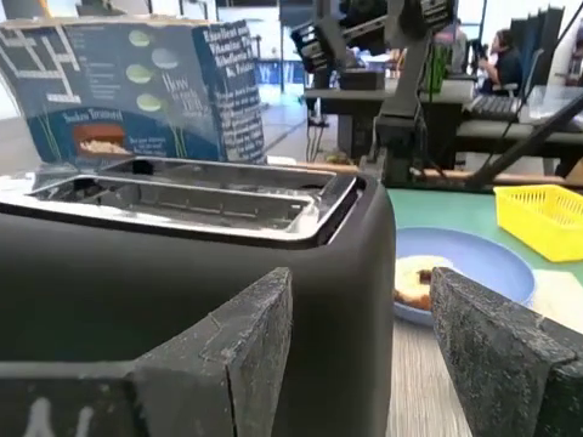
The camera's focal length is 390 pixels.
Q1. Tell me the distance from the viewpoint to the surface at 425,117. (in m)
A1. approximately 1.031 meters

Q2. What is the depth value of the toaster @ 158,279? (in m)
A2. approximately 0.156 meters

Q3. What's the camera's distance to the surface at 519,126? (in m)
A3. approximately 0.992 meters

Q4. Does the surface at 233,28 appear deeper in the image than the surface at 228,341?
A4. yep

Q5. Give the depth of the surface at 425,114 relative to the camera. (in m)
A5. approximately 1.026 meters

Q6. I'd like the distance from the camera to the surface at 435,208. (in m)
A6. approximately 0.649 meters

